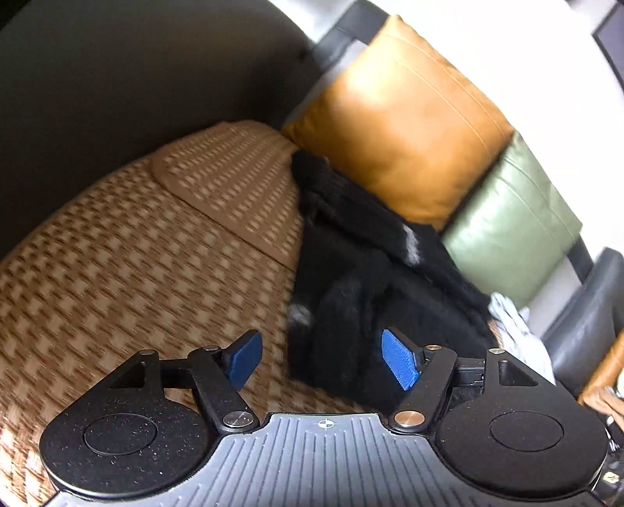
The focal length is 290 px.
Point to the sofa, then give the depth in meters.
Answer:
(137, 254), 0.176 meters

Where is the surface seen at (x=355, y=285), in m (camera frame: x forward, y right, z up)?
(0.280, 0.036, -0.015)

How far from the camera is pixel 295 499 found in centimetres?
3.9

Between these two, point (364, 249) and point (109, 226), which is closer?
point (109, 226)

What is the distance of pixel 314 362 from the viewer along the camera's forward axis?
7.82 inches

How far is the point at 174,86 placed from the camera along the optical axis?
262mm

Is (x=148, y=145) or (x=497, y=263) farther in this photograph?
(x=497, y=263)

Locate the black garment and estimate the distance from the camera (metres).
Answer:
[351, 273], 0.291 metres

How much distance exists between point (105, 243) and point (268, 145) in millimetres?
352

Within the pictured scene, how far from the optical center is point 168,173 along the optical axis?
0.25 meters

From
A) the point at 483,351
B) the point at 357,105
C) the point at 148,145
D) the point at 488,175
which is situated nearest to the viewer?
the point at 148,145

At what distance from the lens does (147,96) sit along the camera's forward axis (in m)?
0.23

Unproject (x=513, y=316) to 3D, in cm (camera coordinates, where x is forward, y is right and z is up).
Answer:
(53.6, 42.8, -10.5)

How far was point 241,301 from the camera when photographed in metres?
0.21

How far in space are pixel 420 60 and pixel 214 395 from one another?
25.77 inches

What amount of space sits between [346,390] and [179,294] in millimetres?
134

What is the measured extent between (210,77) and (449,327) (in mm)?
471

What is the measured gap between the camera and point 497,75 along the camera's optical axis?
22.51 inches

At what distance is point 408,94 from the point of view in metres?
0.49
